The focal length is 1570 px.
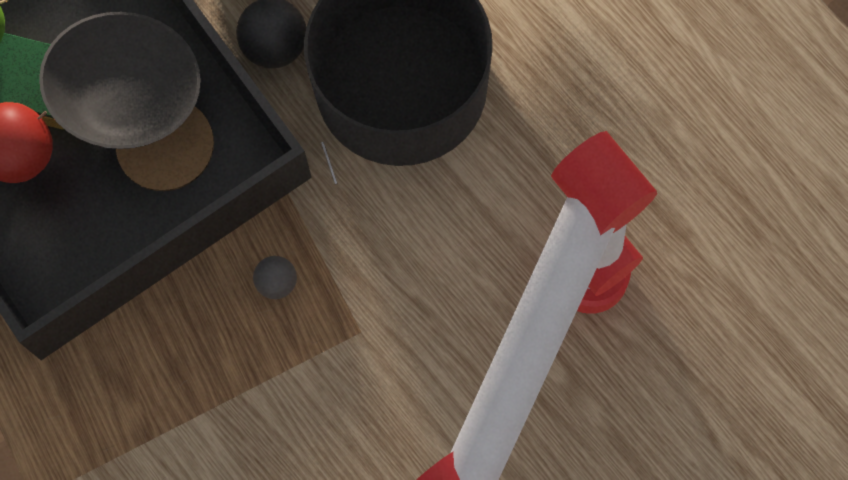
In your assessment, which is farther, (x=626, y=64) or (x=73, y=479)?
(x=626, y=64)

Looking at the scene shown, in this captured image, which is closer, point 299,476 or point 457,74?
point 299,476

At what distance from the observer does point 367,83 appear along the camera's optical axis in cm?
150.0

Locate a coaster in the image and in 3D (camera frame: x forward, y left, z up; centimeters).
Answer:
(171,156), at (147.9, 23.8, 7.9)

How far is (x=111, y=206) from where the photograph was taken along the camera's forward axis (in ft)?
4.824

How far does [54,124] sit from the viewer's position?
1482mm

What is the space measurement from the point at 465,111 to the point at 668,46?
9.21 inches

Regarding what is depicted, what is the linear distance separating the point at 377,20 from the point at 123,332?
1.260ft

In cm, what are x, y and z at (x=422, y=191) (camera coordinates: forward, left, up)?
(147.3, 0.1, 4.5)

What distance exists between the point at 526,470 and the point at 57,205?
0.501m

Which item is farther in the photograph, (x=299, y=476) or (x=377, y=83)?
(x=377, y=83)

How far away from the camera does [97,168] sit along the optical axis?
1.481 metres

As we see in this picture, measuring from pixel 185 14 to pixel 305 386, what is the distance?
0.376m

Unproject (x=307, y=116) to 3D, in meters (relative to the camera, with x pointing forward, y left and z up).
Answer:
(1.496, 0.111, 0.118)

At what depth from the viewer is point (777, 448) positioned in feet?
4.592

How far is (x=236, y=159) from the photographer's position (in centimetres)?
148.1

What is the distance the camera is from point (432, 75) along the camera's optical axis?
150.1 centimetres

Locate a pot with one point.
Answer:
(399, 74)

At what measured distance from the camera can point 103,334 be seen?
1.439 meters
